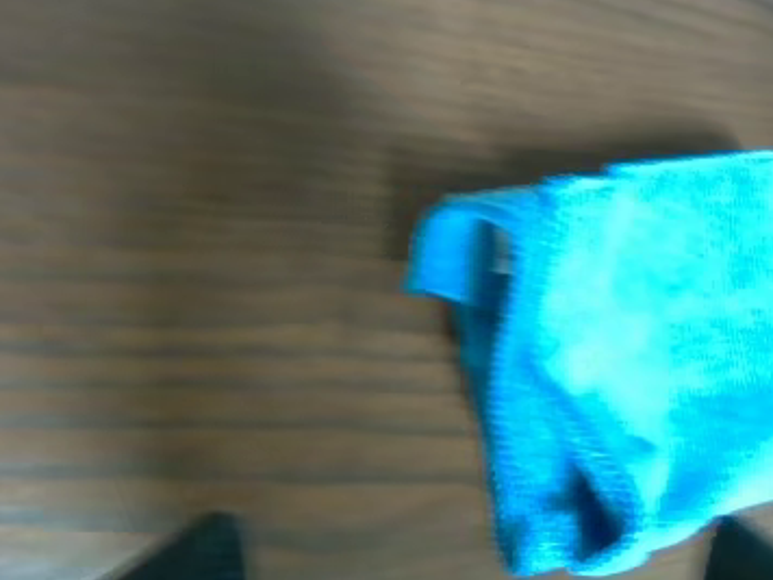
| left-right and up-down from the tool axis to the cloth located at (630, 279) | right by 2.1 in, down by 0.9 in |
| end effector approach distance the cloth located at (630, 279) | 5.4 in |
